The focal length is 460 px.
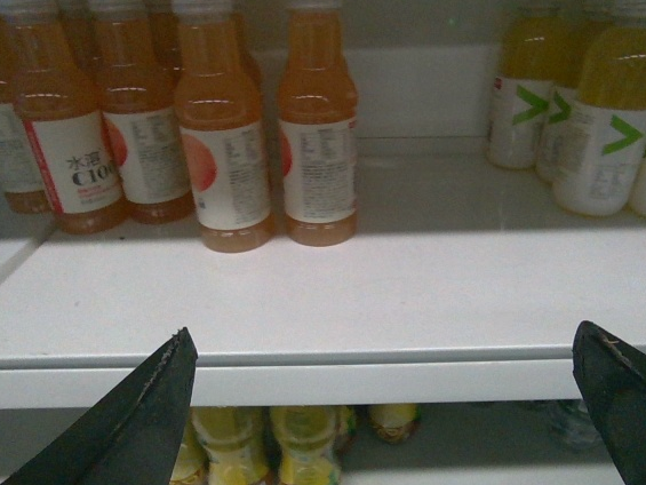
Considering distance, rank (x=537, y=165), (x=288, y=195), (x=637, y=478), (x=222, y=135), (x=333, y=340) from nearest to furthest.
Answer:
(x=637, y=478) < (x=333, y=340) < (x=222, y=135) < (x=288, y=195) < (x=537, y=165)

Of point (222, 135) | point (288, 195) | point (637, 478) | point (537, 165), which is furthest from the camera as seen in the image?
point (537, 165)

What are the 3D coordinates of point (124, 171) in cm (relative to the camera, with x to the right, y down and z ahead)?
(-17.2, -6.2, 40.5)

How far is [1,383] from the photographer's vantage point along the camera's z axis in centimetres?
28.7

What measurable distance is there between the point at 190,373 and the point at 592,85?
41.2 cm

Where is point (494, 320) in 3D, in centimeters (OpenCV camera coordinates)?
(11.5, 5.3, 30.4)

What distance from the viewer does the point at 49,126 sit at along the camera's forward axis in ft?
1.204

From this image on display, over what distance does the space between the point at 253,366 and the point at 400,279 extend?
129mm

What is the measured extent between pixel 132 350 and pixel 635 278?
365 mm

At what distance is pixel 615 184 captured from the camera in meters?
0.399

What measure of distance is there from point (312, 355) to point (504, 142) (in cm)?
35.8

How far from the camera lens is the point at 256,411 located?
1.350ft

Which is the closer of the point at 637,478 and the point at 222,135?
the point at 637,478

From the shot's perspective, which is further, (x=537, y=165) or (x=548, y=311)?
(x=537, y=165)

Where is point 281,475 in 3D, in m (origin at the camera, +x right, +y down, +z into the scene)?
(-0.041, 0.233, 0.455)

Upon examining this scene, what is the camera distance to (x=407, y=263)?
1.207 ft

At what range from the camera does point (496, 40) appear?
505 millimetres

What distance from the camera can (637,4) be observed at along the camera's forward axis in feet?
1.147

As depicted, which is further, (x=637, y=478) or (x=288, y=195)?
(x=288, y=195)

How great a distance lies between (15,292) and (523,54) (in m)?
0.501

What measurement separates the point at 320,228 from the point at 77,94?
21.9cm

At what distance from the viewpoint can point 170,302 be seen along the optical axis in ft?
1.072

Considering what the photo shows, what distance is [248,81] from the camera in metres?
0.340
